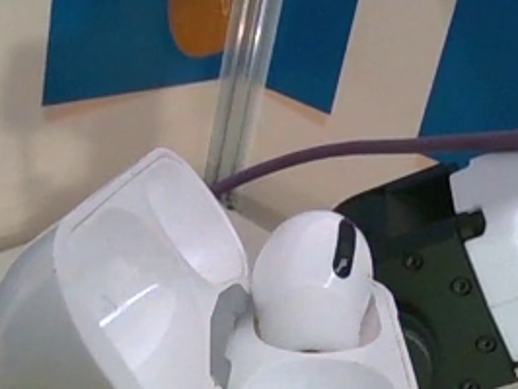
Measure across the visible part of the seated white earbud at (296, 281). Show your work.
True size ~ 1.3 cm
Opposite edges: (252, 281), (372, 281)
Apparent size = 372 - 252 = 120 px
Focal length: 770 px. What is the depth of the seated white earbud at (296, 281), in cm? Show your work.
Depth = focal length * true size / apparent size = 770 * 1.3 / 120 = 8.3 cm
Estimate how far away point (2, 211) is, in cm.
72.6
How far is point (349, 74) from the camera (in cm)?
85.5
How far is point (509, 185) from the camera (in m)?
0.250
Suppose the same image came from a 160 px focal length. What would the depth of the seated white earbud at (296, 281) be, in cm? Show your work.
Depth = focal length * true size / apparent size = 160 * 1.3 / 120 = 1.7 cm
